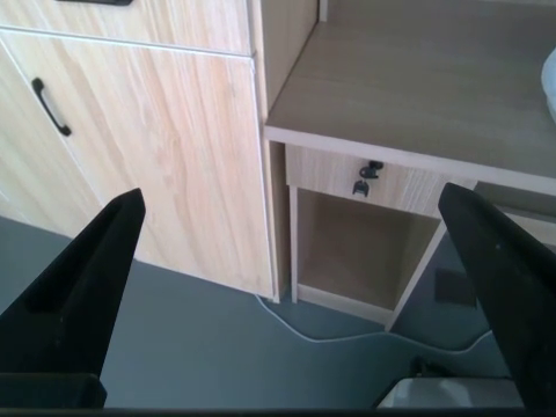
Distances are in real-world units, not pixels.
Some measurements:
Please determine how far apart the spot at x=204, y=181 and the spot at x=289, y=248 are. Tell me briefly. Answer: Around 11.4 inches, point to point.
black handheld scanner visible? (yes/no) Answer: No.
